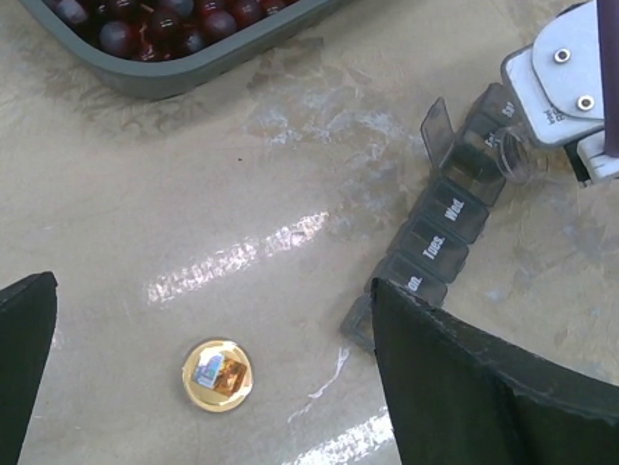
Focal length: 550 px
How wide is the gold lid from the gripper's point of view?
4 centimeters.

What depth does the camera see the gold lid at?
29 centimeters.

